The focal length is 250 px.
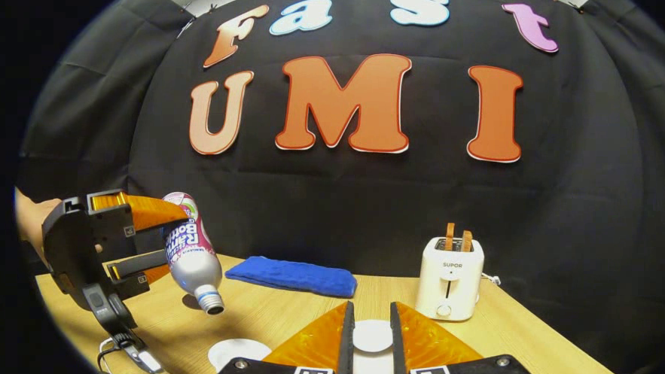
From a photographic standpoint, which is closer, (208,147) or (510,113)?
(510,113)

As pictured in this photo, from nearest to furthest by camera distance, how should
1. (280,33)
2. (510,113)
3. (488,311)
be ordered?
(488,311) → (510,113) → (280,33)

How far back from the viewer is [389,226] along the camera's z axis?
61.0cm

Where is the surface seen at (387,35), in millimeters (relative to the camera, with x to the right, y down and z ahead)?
(139, -510, 565)

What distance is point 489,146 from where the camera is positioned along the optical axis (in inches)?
19.62

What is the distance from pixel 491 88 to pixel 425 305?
0.615 metres

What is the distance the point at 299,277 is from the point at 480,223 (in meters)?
0.508

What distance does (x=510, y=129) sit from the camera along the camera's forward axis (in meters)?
0.472

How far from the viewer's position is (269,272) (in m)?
0.620

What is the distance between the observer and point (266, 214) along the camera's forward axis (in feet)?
2.333

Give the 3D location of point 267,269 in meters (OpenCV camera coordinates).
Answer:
(-0.192, 0.261, 0.636)

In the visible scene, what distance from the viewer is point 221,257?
29.54 inches

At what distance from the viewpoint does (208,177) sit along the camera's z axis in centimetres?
75.5

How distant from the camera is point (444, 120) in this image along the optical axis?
536 mm

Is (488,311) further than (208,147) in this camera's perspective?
No

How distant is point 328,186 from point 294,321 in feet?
1.291

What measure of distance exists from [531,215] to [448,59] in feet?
1.748

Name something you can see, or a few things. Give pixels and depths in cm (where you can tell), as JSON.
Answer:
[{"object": "white teacup lid", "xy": [372, 335]}, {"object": "wooden table", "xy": [261, 313], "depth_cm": 42.9}, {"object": "blue cloth", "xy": [295, 275], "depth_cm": 60.2}, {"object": "water bottle", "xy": [192, 259]}, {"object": "toaster", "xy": [449, 278], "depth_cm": 35.7}]
